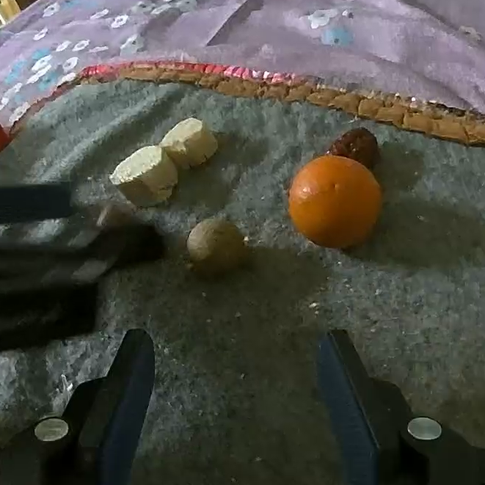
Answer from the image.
| the orange at x=333, y=199 aperture needed | 3.3 centimetres. |
| Euclidean distance the small brown ball-shaped fruit at x=219, y=249 to the orange at x=333, y=199 | 4.5 centimetres. |
| breadth of the small brown ball-shaped fruit at x=219, y=249 | 2.2 centimetres. |
| the orange at x=333, y=199 camera distance | 15.2 centimetres. |
